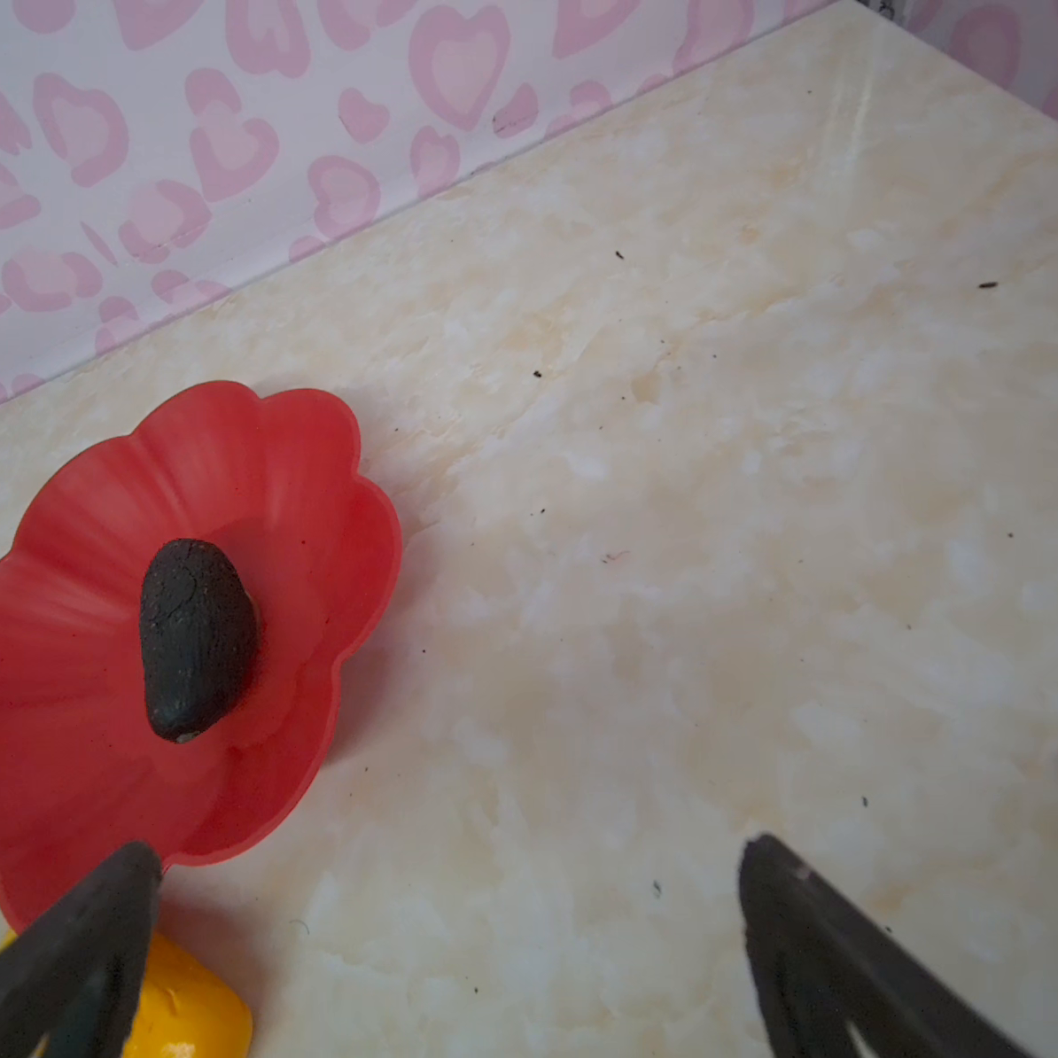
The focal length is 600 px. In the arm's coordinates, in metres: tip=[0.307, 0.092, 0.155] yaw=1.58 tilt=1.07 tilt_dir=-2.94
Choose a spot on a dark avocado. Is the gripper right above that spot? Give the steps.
Dark avocado: at (196, 607)
Spot straight below the gripper: (577, 907)
Gap right in the picture ≈ -0.150 m
Gap up in the picture ≈ 0.111 m
Picture right, in the arm's axes = (cos(yaw), sin(yaw)) = (cos(1.58), sin(1.58)) = (-0.009, 1.000)
Picture up, in the arm's axes = (-sin(yaw), cos(yaw)) = (-1.000, -0.009)
Move = gap right * picture right + gap up * picture up = -0.150 * (-0.009, 1.000) + 0.111 * (-1.000, -0.009) = (-0.110, -0.151) m
Goal = tip + move = (0.307, 0.092) + (-0.110, -0.151) = (0.197, -0.059) m
Distance to move = sqrt((-0.110)^2 + (-0.151)^2) = 0.187 m
Lined up (within 0.02 m)? 0.187 >= 0.02, so no
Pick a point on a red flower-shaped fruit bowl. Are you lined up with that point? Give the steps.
Red flower-shaped fruit bowl: at (54, 777)
Spot straight below the gripper: (577, 907)
Gap right in the picture ≈ -0.240 m
Gap up in the picture ≈ 0.054 m
Picture right, in the arm's axes = (cos(yaw), sin(yaw)) = (cos(1.58), sin(1.58)) = (-0.009, 1.000)
Picture up, in the arm's axes = (-sin(yaw), cos(yaw)) = (-1.000, -0.009)
Move = gap right * picture right + gap up * picture up = -0.240 * (-0.009, 1.000) + 0.054 * (-1.000, -0.009) = (-0.052, -0.240) m
Goal = tip + move = (0.307, 0.092) + (-0.052, -0.240) = (0.255, -0.148) m
Distance to move = sqrt((-0.052)^2 + (-0.240)^2) = 0.246 m
Lined up (within 0.02 m)? 0.246 >= 0.02, so no
